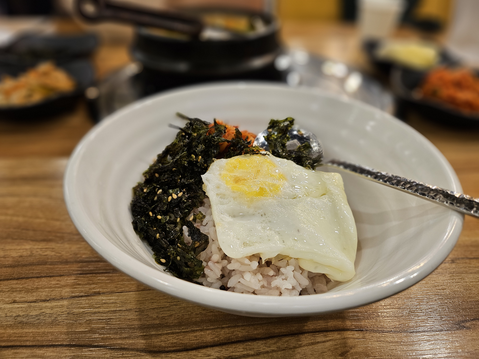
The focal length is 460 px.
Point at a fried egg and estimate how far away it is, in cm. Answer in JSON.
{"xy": [282, 212], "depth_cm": 23.5}
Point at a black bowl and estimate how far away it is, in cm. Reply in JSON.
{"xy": [390, 64], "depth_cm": 52.4}
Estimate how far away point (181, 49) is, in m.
0.41
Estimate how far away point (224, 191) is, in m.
0.24
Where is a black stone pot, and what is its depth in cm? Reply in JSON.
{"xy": [206, 58], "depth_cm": 41.3}
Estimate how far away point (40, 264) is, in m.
0.26
